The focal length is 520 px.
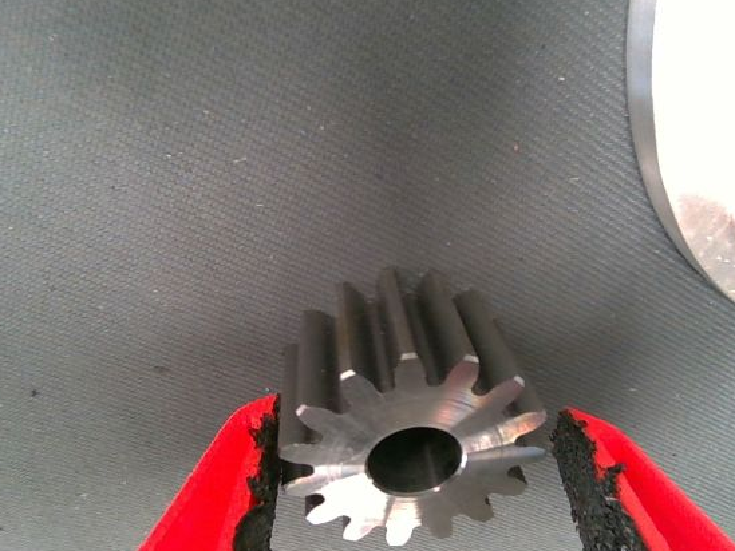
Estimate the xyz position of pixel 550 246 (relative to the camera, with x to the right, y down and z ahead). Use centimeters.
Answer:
(3.2, -0.5, 9.2)

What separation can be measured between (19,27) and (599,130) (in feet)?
0.275

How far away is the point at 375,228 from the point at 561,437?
5.3cm

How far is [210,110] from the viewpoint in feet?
0.249

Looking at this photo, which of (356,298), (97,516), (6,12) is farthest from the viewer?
(97,516)

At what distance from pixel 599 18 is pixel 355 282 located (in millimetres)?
55

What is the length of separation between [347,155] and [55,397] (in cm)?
7.2

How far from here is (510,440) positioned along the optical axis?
0.263ft

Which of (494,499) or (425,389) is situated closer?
(425,389)

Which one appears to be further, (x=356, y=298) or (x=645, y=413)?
(x=645, y=413)

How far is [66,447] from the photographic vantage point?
0.104 metres

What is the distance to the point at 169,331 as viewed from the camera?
93mm

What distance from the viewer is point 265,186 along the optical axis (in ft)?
0.269

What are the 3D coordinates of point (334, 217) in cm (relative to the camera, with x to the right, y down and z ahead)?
(-0.5, -0.9, 8.5)

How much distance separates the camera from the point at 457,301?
0.092 metres

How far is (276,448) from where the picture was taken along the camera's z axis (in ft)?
0.281

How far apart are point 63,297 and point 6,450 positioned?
41 mm

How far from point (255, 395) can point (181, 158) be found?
0.156 ft

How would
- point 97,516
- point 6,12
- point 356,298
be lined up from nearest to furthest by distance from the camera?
point 6,12 < point 356,298 < point 97,516

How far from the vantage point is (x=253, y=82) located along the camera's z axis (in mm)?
75

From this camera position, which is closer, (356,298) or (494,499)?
(356,298)

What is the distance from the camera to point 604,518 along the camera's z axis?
7.4 cm

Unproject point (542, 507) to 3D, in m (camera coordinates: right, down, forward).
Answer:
(0.044, 0.059, 0.128)
